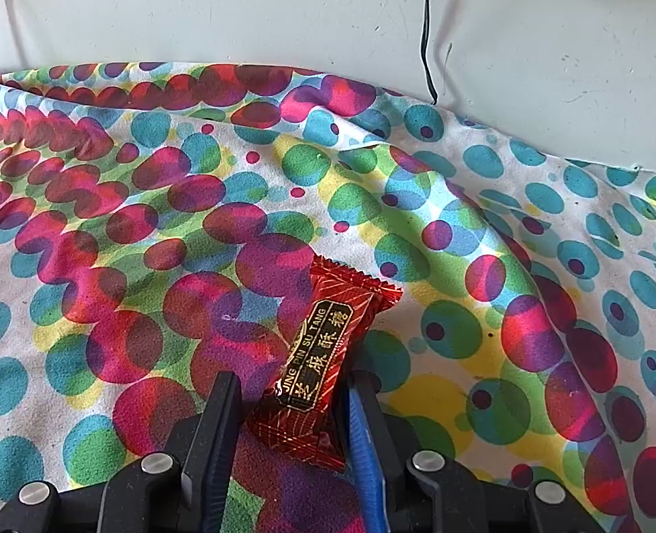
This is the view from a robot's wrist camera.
- I need the actual distance from the dotted cloth seen at (22,362) to point (162,58), not the on-screen one. Report lengths in centimeters. Digits only. Write 'unknown' for anything that's not in the picture.
= 23.1
- Which of point (141,276) and point (279,435) is at the front, depth-wise?
= point (279,435)
- Give the pixel coordinates of the red candy wrapper. Write 'unknown' for anything that's not in the picture.
= (322,354)
